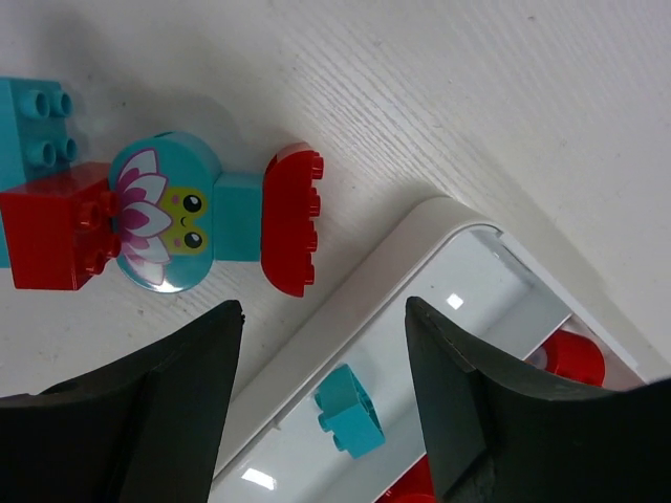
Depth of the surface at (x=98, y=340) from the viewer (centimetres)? about 20.9 centimetres
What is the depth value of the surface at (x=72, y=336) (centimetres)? about 20.6 centimetres
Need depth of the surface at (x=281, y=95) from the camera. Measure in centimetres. about 17.9 centimetres
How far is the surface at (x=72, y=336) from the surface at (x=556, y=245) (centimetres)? about 25.8 centimetres
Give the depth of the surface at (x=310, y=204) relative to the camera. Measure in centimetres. about 16.9 centimetres
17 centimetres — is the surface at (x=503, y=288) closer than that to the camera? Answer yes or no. no
